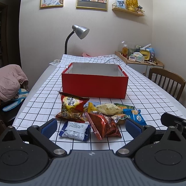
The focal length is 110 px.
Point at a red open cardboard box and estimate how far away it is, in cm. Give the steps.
Location: (94, 86)
Edges: (61, 78), (127, 81)
Size in pixels = sqrt((127 - 61)^2 + (81 - 78)^2) = 66 px
Physical size ≈ 27.9 cm
Distance = focal length * physical size / size in pixels = 110 * 27.9 / 66 = 46.5 cm
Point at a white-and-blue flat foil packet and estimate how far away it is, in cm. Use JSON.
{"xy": [75, 131], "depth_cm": 29.1}
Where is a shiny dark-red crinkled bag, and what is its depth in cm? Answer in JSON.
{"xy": [104, 124], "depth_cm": 26.0}
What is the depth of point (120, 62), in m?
1.138
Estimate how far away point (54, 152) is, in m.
0.058
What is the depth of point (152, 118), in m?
0.366
